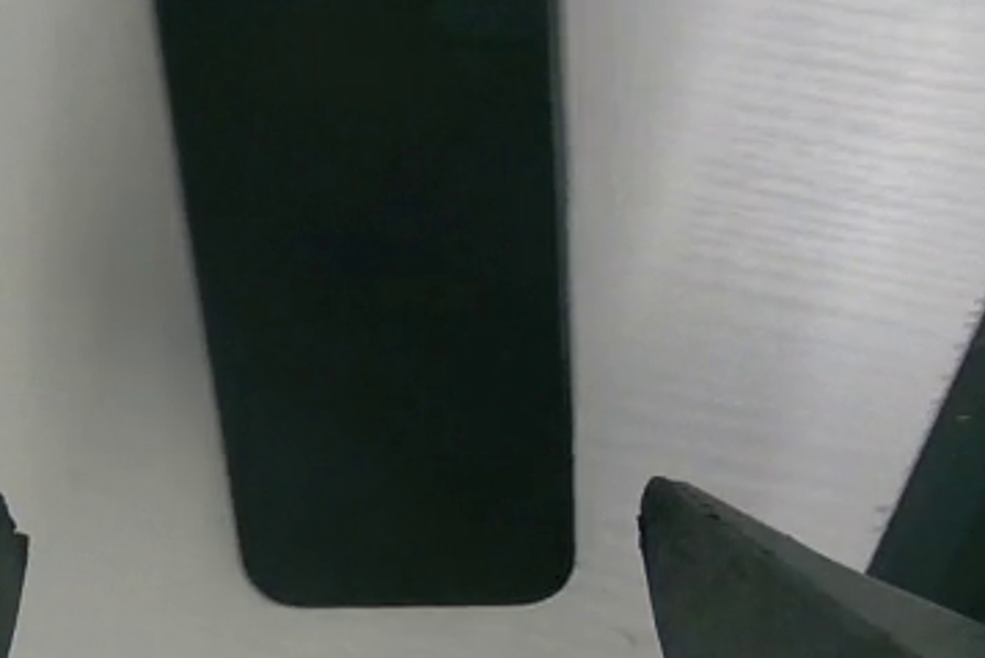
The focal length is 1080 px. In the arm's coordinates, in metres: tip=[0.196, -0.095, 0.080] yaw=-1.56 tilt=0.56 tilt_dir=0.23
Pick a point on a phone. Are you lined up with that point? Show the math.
Phone: at (356, 1)
Going straight down, the gripper lands at: (377, 360)
Error right in the picture ≈ -0.003 m
Error up in the picture ≈ 0.066 m
Picture right, in the arm's axes = (cos(yaw), sin(yaw)) = (cos(-1.56), sin(-1.56)) = (0.011, -1.000)
Picture up, in the arm's axes = (-sin(yaw), cos(yaw)) = (1.000, 0.011)
Move = error right · picture right + error up · picture up = -0.003 · (0.011, -1.000) + 0.066 · (1.000, 0.011) = (0.066, 0.004) m
Target = tip + move = (0.196, -0.095) + (0.066, 0.004) = (0.262, -0.091) m
Length of the move = √(0.066² + 0.004²) = 0.066 m
Lined up (within 0.02 m)? 0.066 ≥ 0.02, so no
